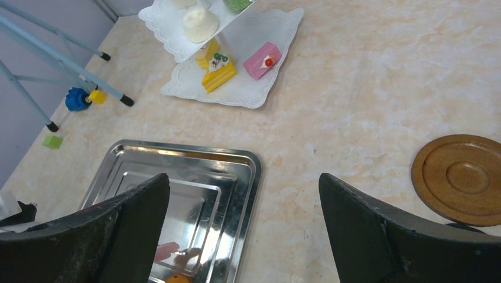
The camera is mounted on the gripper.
Say which of the pink pastry at [265, 58] and the steel tray at [214, 174] is closer to the gripper's fingertips.
the steel tray
